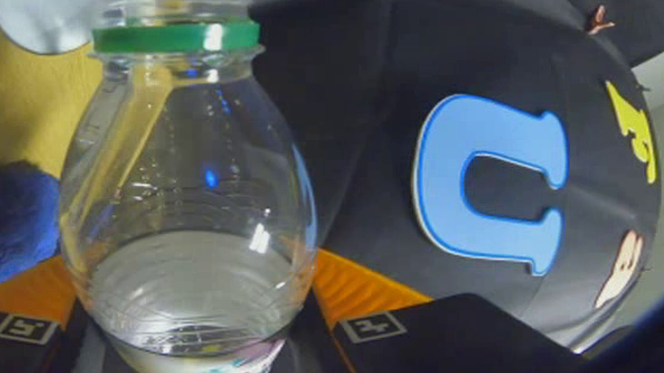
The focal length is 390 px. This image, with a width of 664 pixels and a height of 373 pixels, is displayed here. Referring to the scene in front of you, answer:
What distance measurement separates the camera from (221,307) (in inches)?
3.27

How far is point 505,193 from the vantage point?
0.43m

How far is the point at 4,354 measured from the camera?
0.163 feet

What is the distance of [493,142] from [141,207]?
0.42 metres

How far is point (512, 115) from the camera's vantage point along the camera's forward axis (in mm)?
427

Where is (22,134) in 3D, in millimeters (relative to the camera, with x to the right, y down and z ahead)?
(-185, -27, 169)

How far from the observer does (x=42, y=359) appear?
5.4cm

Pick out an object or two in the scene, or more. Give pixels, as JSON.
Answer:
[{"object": "clear water bottle", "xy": [186, 187]}]

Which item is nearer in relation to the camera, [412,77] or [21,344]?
[21,344]

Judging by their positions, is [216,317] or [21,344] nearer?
[21,344]

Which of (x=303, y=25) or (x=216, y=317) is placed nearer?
(x=216, y=317)

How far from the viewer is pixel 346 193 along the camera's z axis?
0.39 meters

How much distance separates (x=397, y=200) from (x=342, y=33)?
0.688 ft

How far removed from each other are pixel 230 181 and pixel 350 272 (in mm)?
62

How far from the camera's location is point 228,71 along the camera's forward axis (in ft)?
0.23

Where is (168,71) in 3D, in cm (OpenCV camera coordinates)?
(-3.1, -2.5, 6.5)

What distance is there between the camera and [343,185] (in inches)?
15.22
